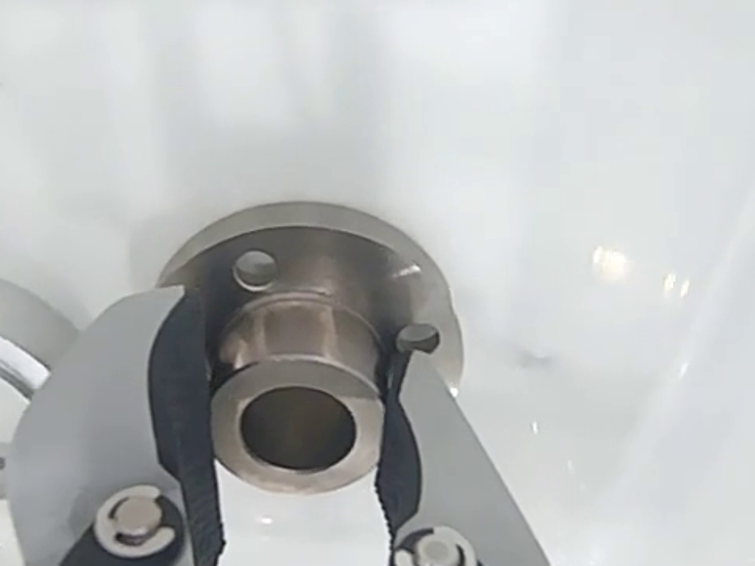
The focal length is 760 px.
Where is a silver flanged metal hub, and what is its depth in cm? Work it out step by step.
Location: (312, 291)
Endpoints: (276, 205), (366, 472)
Apparent size = sqrt((366 - 276)^2 + (472 - 205)^2) = 282 px
Real size ≈ 4.7 cm
Depth = focal length * real size / apparent size = 760 * 4.7 / 282 = 12.7 cm
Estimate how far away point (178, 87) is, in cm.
10.7
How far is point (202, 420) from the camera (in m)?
0.12
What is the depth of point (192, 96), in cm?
10.8
